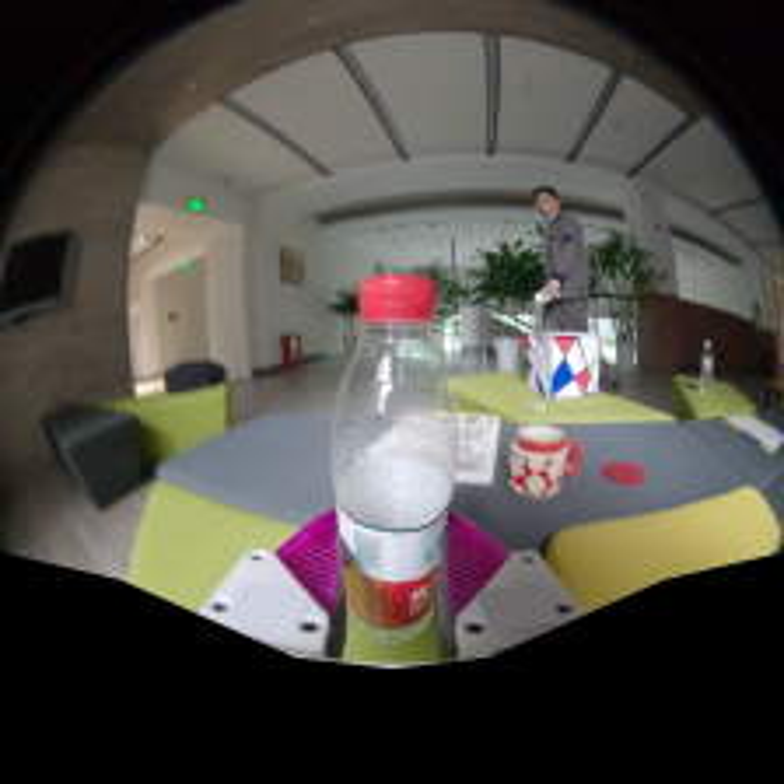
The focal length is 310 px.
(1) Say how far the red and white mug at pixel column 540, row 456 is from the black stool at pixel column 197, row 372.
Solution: 65.5 in
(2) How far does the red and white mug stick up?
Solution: 3.5 in
